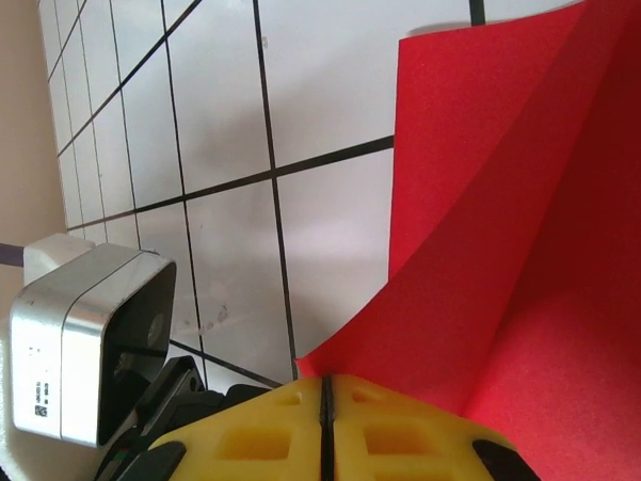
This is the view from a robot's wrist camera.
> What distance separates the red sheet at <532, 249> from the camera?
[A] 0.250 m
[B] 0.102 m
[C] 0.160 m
B
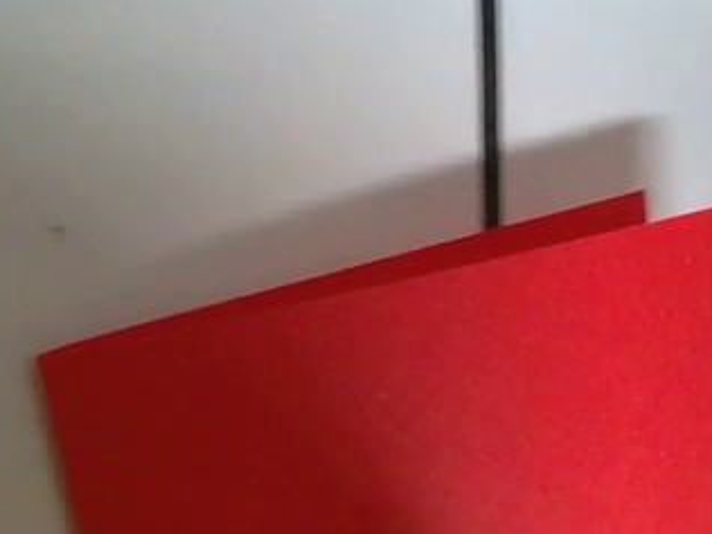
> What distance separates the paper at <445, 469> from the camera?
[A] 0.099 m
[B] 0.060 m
A
